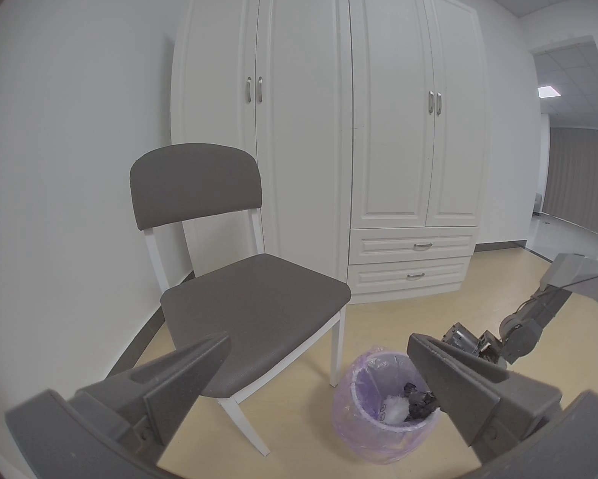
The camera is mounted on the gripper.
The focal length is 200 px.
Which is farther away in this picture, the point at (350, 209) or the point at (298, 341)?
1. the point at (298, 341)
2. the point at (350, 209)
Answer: 2
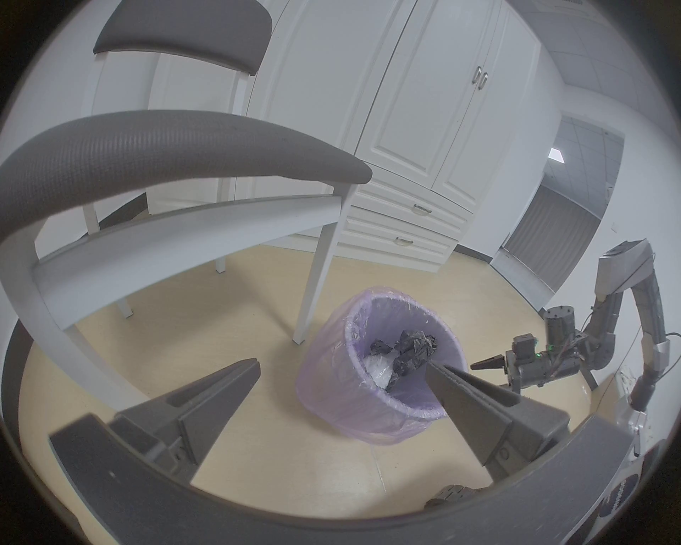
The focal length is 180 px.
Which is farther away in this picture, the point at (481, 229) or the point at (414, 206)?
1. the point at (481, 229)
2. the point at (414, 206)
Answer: 1
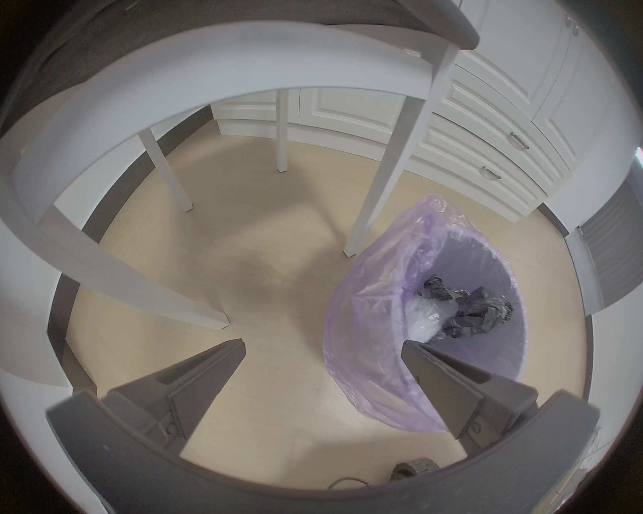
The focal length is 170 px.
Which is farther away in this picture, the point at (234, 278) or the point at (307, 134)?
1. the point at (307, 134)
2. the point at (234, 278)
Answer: 1
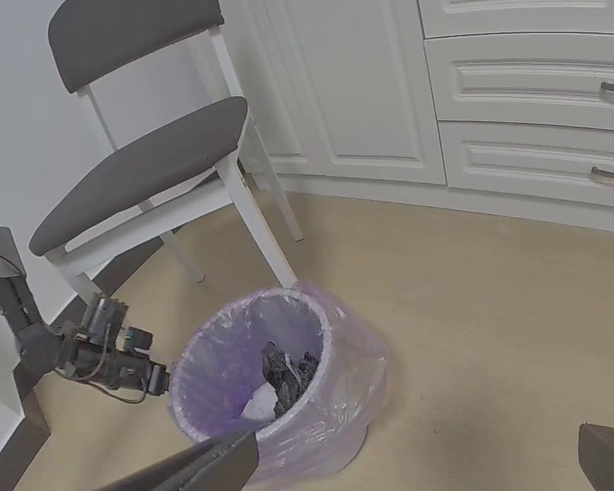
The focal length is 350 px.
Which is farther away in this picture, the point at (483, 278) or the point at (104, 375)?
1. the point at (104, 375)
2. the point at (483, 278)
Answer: 2
